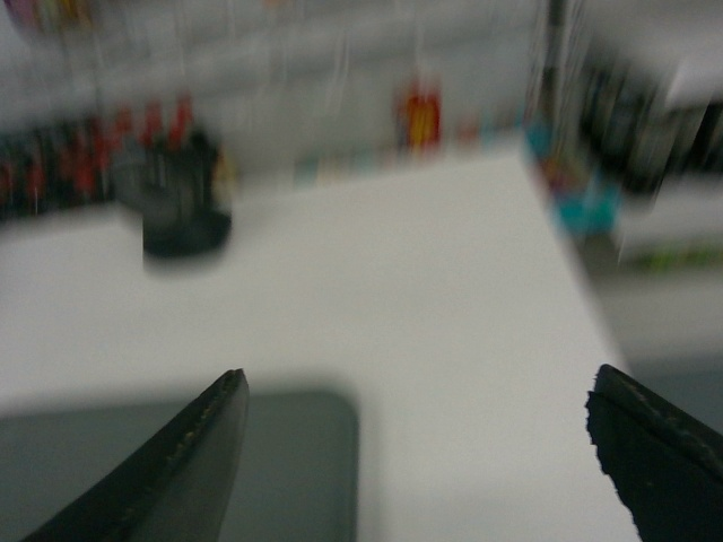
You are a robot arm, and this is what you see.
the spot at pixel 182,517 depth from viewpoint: 7.4 cm
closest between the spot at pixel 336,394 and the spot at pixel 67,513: The spot at pixel 67,513
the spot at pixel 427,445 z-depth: 27.3 cm
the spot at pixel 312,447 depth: 28.2 cm
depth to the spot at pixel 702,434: 7.9 cm
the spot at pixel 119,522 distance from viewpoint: 6.0 cm
